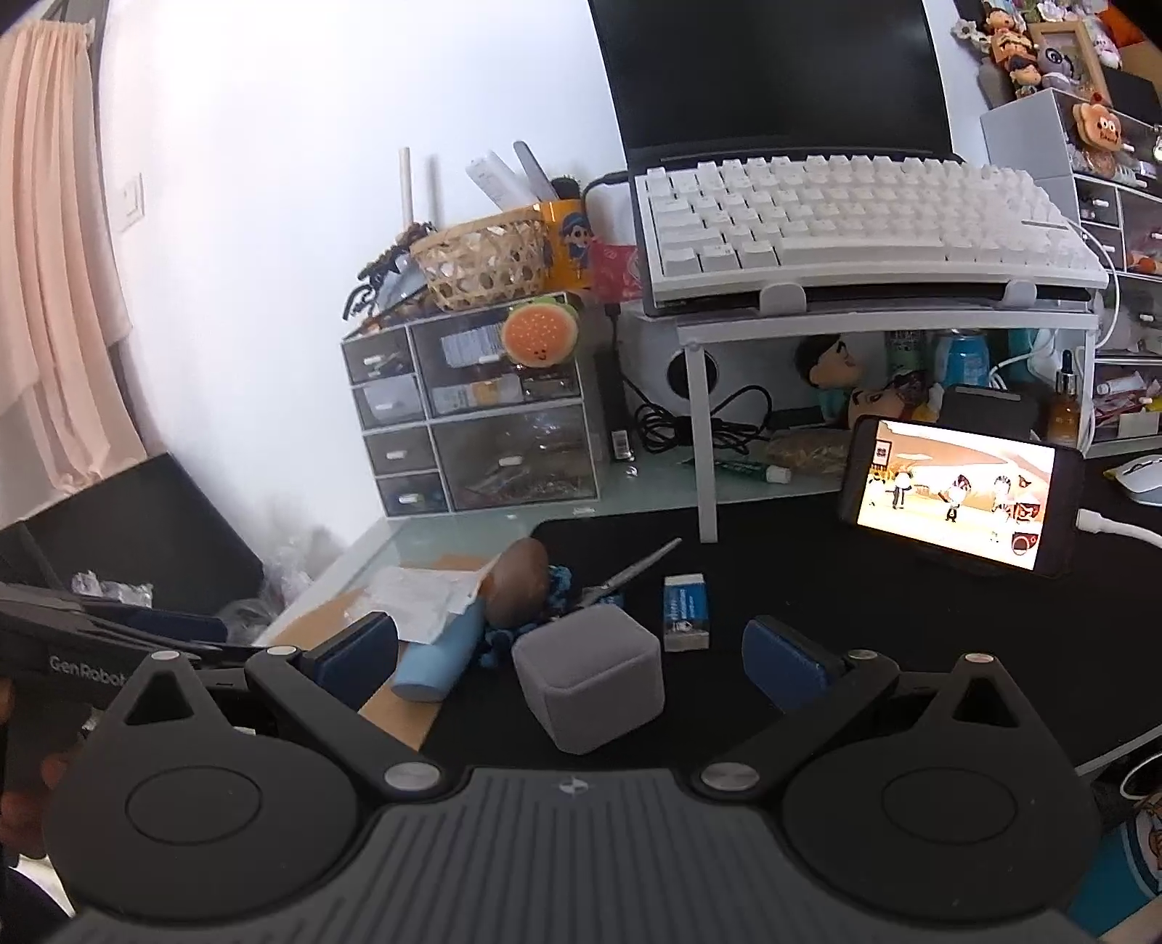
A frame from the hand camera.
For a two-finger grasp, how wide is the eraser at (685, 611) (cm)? 2.4 cm
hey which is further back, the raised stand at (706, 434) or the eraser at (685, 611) the raised stand
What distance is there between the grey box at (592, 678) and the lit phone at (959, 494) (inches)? 9.4 in
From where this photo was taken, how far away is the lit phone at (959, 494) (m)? 0.260 m
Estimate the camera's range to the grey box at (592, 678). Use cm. 20.1 cm
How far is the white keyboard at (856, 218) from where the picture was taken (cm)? 27.3 cm
